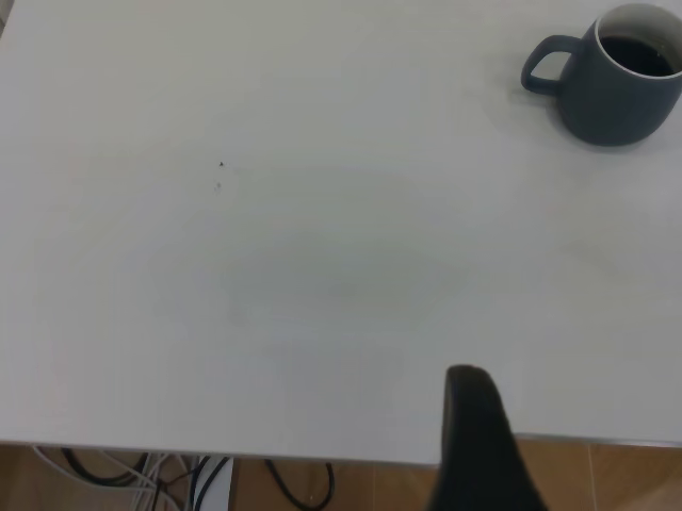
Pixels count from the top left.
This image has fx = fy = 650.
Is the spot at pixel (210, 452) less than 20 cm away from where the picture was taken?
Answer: Nope
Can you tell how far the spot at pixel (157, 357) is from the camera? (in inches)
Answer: 19
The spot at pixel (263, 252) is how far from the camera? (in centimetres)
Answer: 52
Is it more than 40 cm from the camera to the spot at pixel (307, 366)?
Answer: Yep
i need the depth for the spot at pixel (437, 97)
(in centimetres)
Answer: 59
